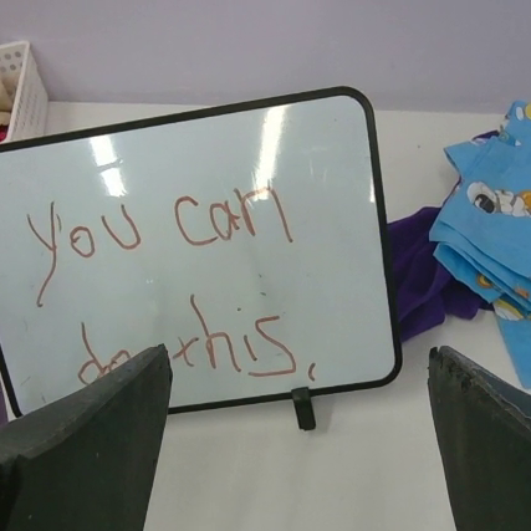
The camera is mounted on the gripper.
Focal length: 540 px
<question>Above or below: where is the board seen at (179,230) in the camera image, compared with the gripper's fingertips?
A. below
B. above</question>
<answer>B</answer>
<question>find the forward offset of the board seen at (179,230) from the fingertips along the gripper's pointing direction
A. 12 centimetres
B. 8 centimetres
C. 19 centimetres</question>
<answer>C</answer>
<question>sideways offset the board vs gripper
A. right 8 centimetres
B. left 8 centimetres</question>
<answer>B</answer>
